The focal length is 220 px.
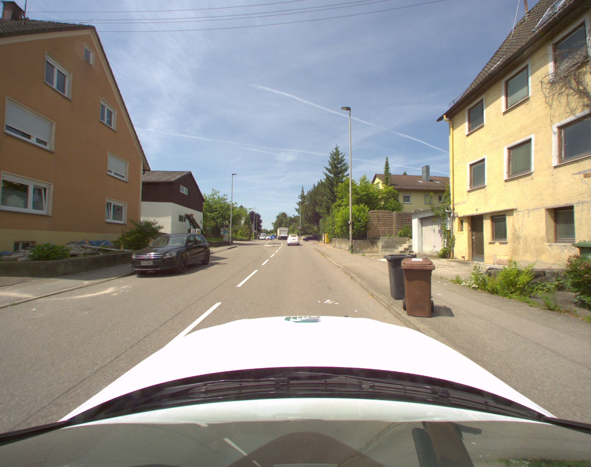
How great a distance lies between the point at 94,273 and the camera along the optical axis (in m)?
8.28

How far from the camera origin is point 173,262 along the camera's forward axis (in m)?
8.40

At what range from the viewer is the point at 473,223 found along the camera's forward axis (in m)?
9.56

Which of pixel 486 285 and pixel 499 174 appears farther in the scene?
pixel 499 174

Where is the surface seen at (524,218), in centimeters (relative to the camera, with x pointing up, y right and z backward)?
(44, 735, -724)

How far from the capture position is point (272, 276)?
26.1 feet

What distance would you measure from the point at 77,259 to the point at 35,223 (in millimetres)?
3421

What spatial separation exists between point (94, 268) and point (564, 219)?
16.1 m

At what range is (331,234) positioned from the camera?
27.4 metres

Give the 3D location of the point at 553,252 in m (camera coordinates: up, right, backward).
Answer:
(-0.58, 7.33, -6.38)

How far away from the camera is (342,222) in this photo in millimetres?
16806

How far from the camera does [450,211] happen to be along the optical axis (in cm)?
1067

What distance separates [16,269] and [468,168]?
17.3m

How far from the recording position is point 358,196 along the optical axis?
1895cm

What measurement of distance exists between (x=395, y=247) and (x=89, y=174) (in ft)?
60.6

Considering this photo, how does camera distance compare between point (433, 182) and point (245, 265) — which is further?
point (433, 182)

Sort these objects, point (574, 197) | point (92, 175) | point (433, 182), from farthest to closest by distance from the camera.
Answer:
point (433, 182) > point (92, 175) > point (574, 197)

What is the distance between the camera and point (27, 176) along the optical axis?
29.2 ft

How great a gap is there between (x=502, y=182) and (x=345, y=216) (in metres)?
8.65

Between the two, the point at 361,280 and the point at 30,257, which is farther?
the point at 30,257

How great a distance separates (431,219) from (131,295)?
13.9 metres

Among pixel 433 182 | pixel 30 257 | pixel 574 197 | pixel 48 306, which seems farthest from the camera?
pixel 433 182

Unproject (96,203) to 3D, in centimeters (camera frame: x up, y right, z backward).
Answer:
(157, -1139, -1239)
